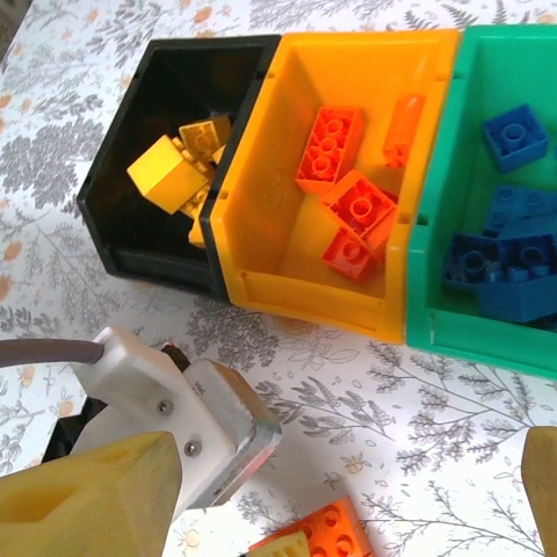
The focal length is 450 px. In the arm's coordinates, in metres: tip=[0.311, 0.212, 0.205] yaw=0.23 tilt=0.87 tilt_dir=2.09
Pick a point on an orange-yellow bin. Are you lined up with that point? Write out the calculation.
Orange-yellow bin: at (319, 306)
Where the gripper would land if it went straight down: (456, 456)
Error right in the image ~ -0.067 m
Error up in the image ~ 0.086 m
Image right, in the arm's axes = (cos(yaw), sin(yaw)) = (cos(0.23), sin(0.23)) = (0.974, 0.228)
Image up, in the arm's axes = (-sin(yaw), cos(yaw)) = (-0.228, 0.974)
Move = error right * image right + error up * image up = -0.067 * (0.974, 0.228) + 0.086 * (-0.228, 0.974) = (-0.085, 0.068) m
New position = tip + move = (0.311, 0.212) + (-0.085, 0.068) = (0.226, 0.280) m
Length of the move = sqrt((-0.085)**2 + 0.068**2) = 0.109 m
Lined up (within 0.02 m)? 0.109 >= 0.02, so no
